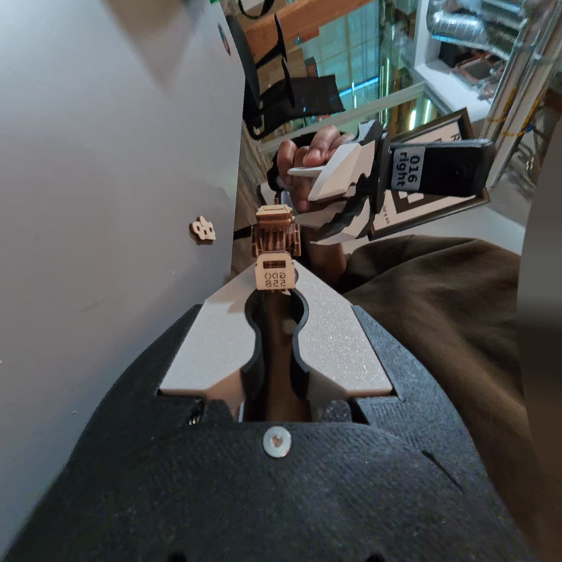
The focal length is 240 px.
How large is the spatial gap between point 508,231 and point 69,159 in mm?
3378

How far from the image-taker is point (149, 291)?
10.8cm

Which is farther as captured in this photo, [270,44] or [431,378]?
[270,44]

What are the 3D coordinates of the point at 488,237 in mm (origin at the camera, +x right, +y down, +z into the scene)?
(2153, -451, 2444)

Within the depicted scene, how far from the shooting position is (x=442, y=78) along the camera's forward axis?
9.756 feet

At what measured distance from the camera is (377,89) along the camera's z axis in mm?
4681

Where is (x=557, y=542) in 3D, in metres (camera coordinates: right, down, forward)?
(0.165, 0.156, 0.141)

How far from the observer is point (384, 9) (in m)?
4.263

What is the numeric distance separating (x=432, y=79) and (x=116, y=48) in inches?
169.24

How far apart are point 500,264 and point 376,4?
648.5cm

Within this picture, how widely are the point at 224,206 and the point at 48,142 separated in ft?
0.441

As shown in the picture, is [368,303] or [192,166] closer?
[192,166]

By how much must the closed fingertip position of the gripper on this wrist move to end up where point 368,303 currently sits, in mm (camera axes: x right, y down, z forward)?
(111, 44, 147)

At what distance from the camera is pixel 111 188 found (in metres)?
0.101

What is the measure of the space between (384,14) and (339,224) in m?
6.520

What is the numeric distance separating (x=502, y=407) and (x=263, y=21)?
284.8 centimetres

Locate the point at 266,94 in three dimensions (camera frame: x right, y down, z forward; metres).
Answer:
(-0.107, -1.356, 1.711)

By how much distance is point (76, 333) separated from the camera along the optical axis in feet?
0.249

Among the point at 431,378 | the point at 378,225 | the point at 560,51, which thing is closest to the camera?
the point at 431,378

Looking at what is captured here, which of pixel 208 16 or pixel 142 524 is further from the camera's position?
pixel 208 16

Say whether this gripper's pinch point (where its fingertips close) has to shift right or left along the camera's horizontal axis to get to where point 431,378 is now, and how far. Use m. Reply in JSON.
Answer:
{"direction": "right", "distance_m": 0.043}

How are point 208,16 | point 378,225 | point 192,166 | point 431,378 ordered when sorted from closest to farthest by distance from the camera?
point 431,378 < point 192,166 < point 208,16 < point 378,225

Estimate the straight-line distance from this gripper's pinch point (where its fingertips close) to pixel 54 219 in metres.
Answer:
0.106

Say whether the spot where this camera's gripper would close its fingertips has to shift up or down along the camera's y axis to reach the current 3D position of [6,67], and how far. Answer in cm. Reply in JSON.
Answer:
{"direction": "up", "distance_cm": 5.2}

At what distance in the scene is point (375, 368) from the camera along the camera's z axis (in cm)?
7.0

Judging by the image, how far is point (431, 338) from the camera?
0.235 meters

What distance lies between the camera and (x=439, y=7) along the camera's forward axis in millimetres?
2649
